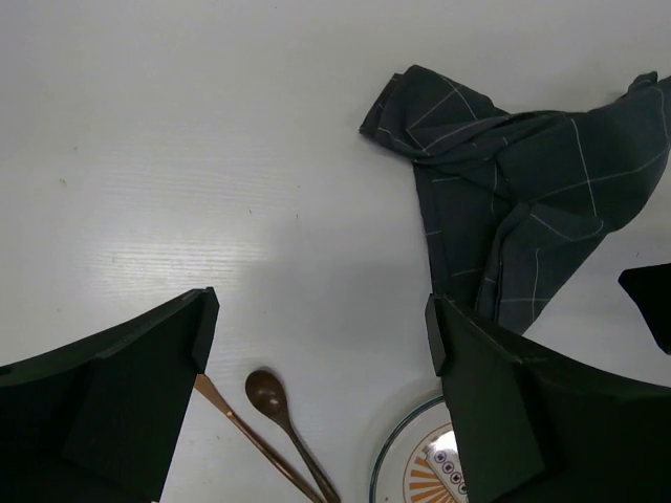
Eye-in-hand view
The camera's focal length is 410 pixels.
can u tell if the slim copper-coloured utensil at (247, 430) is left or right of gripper Left!
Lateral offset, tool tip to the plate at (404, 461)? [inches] About 2.9 in to the right.
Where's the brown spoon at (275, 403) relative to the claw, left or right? Left, judging by the image.
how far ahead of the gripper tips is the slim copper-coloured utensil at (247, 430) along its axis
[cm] It's 3.6 cm.
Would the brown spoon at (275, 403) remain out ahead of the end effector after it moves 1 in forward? Yes
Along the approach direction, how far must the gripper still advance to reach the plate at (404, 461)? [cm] About 1.9 cm, forward only.
